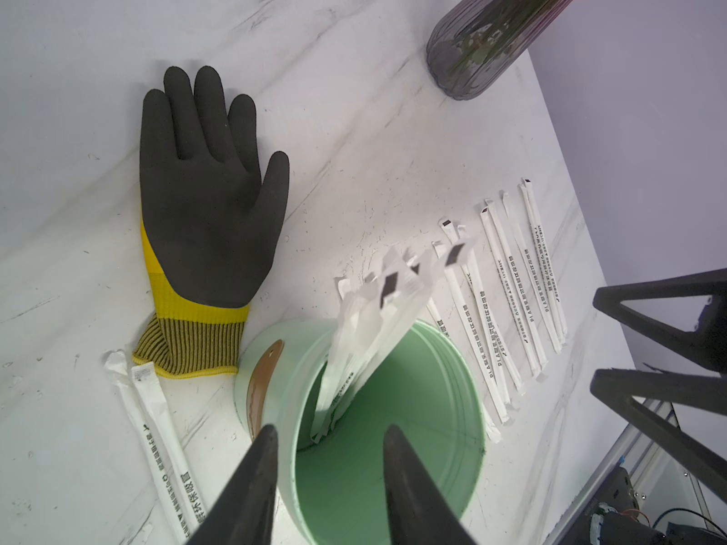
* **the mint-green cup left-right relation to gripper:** Right
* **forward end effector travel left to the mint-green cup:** 0.087 m
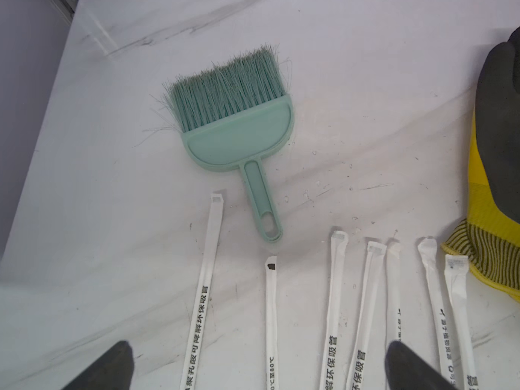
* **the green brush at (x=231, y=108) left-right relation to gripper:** Left
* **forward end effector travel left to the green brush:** 0.224 m
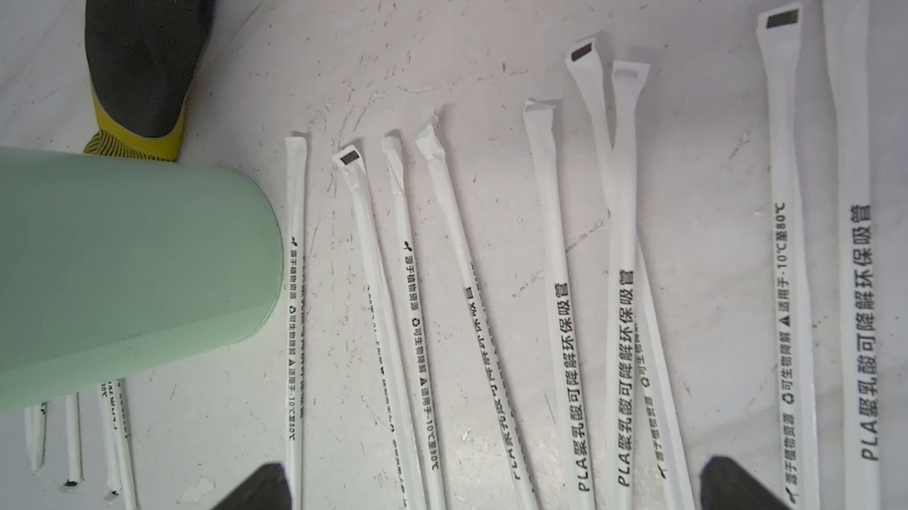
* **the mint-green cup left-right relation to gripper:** Left
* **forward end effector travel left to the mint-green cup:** 0.077 m
